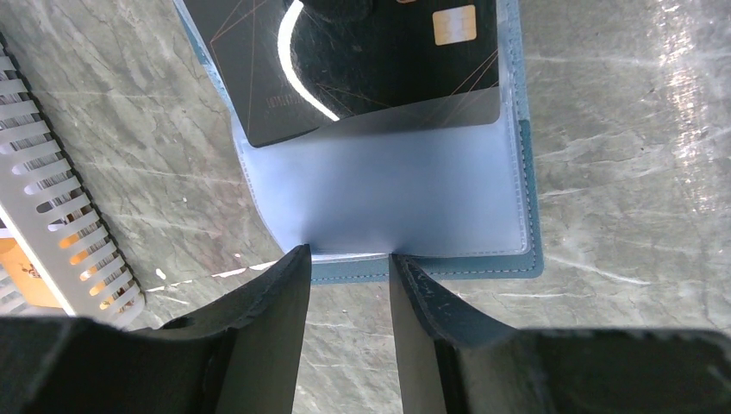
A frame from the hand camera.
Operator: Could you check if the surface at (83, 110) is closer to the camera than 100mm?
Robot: No.
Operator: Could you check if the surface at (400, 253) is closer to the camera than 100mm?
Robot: No.
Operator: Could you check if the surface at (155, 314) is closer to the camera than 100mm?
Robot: No.
